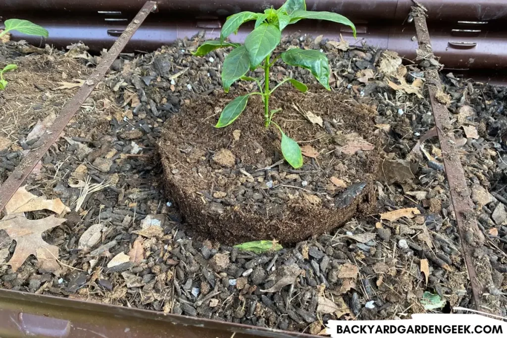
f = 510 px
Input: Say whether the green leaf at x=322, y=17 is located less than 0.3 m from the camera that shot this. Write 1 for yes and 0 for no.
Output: 0
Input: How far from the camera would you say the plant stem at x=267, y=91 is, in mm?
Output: 644 mm
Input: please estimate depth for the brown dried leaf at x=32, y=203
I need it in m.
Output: 0.657 m
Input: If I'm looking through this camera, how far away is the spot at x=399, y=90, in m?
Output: 0.790 m
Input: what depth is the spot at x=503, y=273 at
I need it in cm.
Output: 60.8 cm
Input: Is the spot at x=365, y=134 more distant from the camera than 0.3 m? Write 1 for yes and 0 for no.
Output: 1
